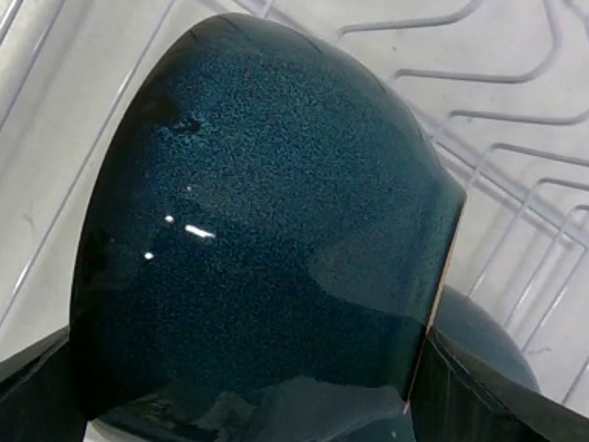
Input: If I'm looking through this camera, how far away is point (87,91)? Roughly is fine.
Output: ~23cm
Input: Estimate the distance between the camera and point (569,394). Roughly is fine.
Output: ~35cm
Input: which is nearer, point (510,367) or point (317,295)
Output: point (317,295)
Input: Please determine how far apart point (317,295) and point (526,57) are. Roughly is fine.
Output: ~23cm
Input: How far away does point (3,76) sit from the point where this was shot? Roughly is fine.
Output: ~22cm
